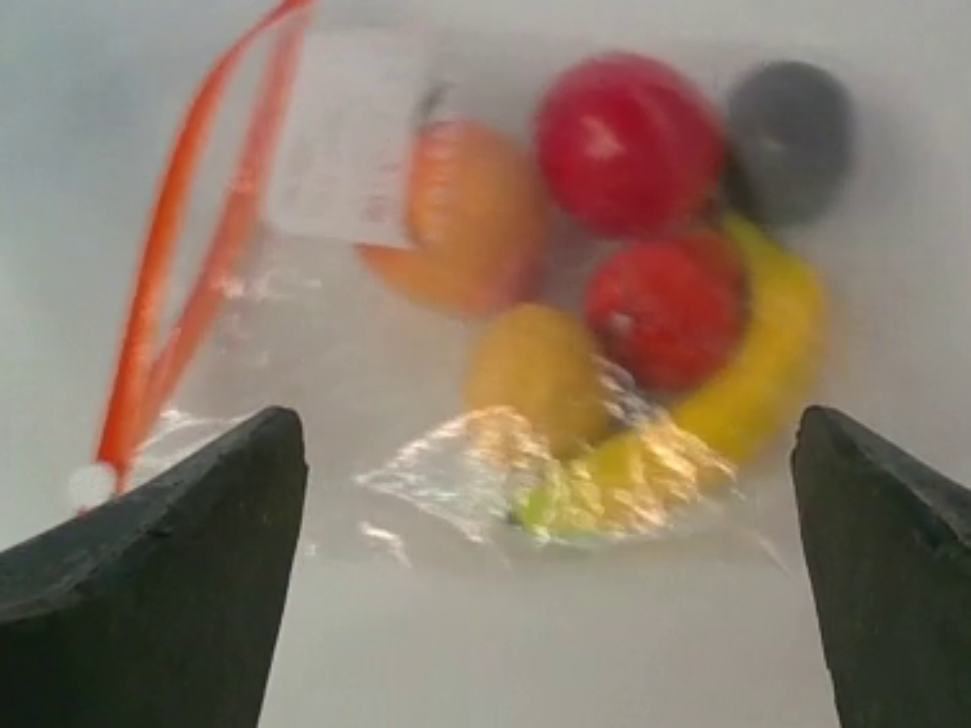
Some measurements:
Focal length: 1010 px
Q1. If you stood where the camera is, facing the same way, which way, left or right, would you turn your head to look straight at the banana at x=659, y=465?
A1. right

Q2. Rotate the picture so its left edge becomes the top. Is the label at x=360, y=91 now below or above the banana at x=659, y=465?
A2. above

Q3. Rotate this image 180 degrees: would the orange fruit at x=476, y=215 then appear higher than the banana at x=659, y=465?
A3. no

